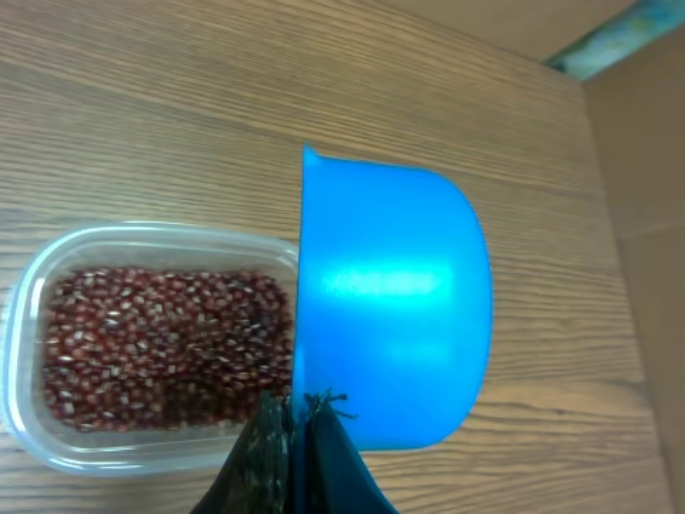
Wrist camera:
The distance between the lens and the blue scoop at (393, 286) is 4 in.
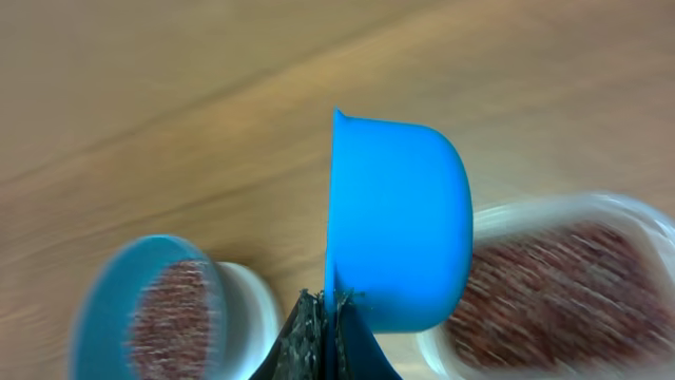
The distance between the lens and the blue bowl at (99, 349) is 13 in.
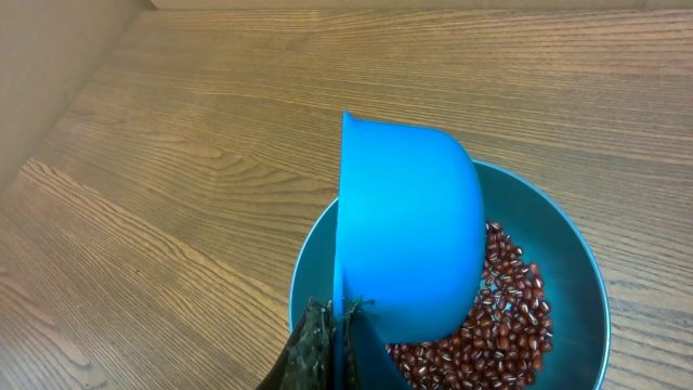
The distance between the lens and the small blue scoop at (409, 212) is 4 in.
